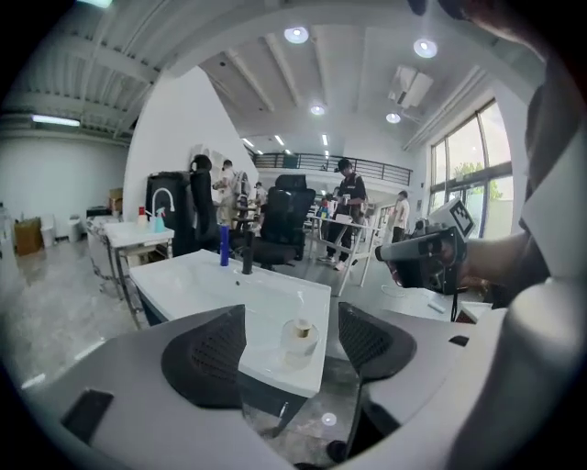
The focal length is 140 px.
1. Can you tell how much farther the camera is from the spot at (x=224, y=158) than from the spot at (x=246, y=271)? (in metres) Number only.
2.39
2. Distance of the spot at (x=264, y=161) from the lens? (in metres) Number only.
6.44
3. For the log: distance between the spot at (x=246, y=271) and the spot at (x=264, y=161)? (in metres) Number only.
7.18
